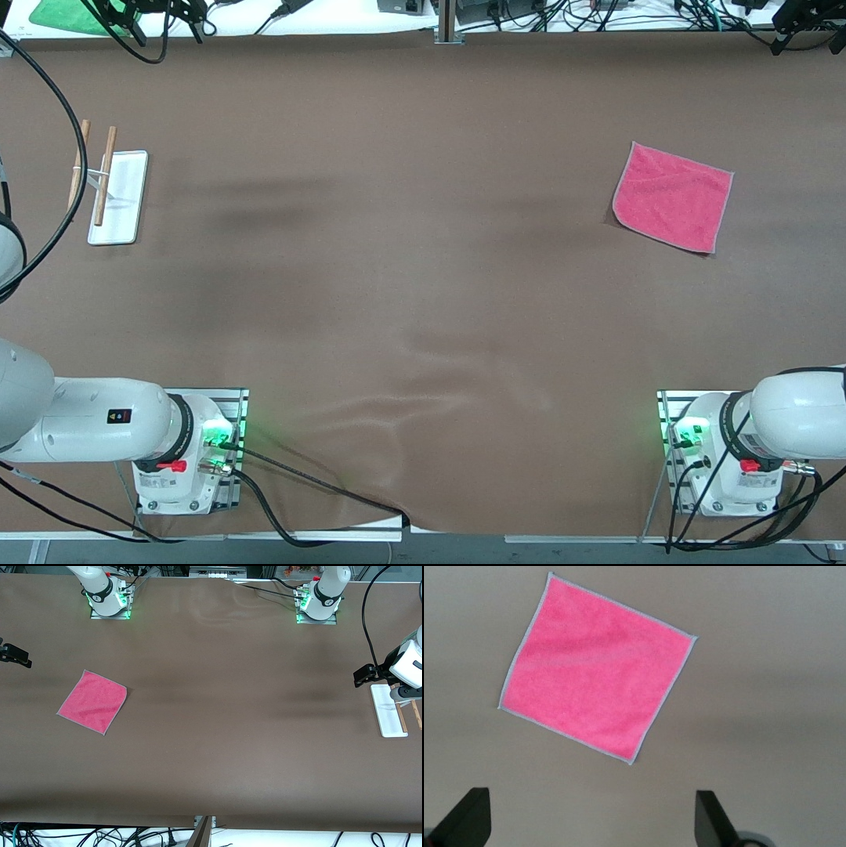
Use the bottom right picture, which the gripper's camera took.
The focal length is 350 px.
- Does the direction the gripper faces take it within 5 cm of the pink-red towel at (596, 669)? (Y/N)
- Y
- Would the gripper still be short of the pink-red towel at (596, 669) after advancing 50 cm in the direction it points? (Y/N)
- N
